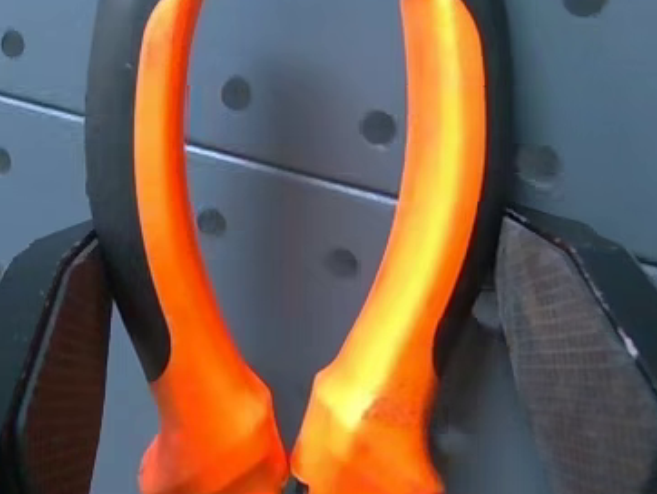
**Question:** Estimate depth: the surface at (534, 39). Answer in inches.
**Answer:** around 4.2 in

**Question:** Where in the image do you see the pliers, and how far from the camera (in inches)?
**Answer:** (438, 173), 3.7 in

**Question:** How much distance separates the camera from the surface at (603, 267) in inches?
**Answer:** around 3.2 in

